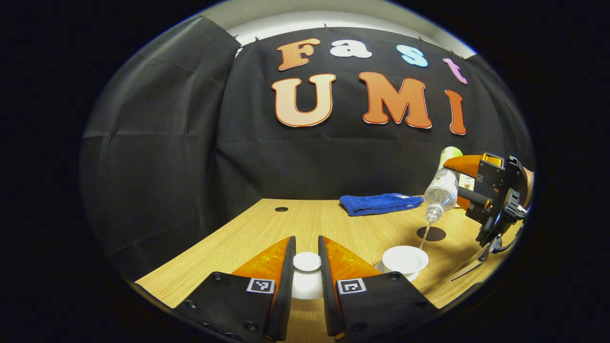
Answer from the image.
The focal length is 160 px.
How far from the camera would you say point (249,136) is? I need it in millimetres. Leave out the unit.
668
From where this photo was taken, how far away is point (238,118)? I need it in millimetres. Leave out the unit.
651
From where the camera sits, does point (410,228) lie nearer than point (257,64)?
Yes.
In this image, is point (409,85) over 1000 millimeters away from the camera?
No.
